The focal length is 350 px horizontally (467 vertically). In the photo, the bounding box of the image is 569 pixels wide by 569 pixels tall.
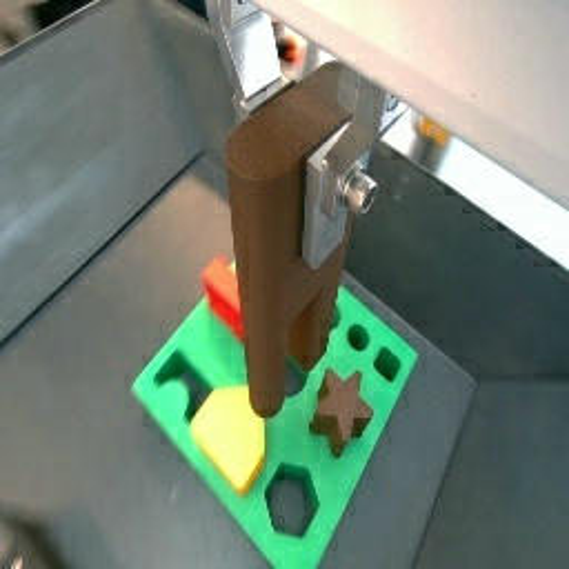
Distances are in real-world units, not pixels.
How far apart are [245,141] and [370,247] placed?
0.374 metres

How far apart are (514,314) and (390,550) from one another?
0.776 ft

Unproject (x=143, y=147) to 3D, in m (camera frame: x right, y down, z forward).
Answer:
(-0.207, -0.158, 0.532)

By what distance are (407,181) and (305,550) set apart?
0.315 meters

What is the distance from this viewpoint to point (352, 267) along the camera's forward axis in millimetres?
495

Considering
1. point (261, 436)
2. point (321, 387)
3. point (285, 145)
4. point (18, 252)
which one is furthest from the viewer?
point (18, 252)

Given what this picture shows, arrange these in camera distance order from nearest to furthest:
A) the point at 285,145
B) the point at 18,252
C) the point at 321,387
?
the point at 285,145 < the point at 321,387 < the point at 18,252

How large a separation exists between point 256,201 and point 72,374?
16.12 inches

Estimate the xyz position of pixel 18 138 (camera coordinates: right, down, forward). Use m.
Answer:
(-0.333, -0.140, 0.441)

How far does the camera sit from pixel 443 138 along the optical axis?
0.412 m

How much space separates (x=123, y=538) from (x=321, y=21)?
407mm

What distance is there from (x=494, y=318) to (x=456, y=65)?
0.407m

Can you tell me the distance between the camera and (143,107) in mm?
533

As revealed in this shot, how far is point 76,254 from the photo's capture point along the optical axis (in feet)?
1.562

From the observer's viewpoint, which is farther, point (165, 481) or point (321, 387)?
point (165, 481)

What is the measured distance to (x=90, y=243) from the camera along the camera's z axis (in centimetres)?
48.6

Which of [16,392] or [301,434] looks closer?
[301,434]

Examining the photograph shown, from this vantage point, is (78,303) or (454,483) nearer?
(454,483)

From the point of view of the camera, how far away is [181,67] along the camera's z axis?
54.3cm

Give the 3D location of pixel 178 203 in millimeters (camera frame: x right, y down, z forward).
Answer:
(-156, -96, 544)

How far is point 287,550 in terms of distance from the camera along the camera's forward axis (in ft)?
1.035

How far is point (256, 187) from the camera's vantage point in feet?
0.362

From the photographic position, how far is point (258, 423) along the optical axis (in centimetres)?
31.1
